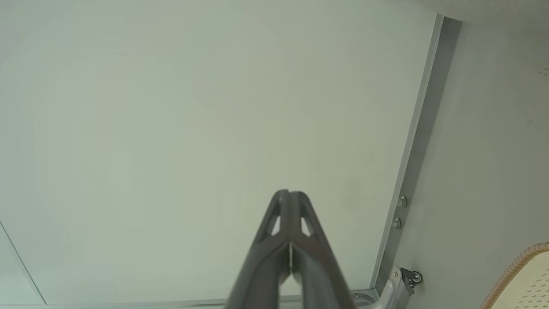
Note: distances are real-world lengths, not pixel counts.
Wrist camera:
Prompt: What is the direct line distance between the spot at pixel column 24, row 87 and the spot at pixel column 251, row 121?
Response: 516 millimetres

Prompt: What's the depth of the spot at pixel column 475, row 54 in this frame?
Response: 617 millimetres

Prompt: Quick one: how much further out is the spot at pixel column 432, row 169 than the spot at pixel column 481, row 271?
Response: 192 millimetres

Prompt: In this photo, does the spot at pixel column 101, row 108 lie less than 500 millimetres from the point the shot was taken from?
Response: No

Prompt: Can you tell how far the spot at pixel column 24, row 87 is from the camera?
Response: 641 millimetres

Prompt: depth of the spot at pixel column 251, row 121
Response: 705 millimetres

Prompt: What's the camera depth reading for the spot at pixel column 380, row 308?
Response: 829 millimetres

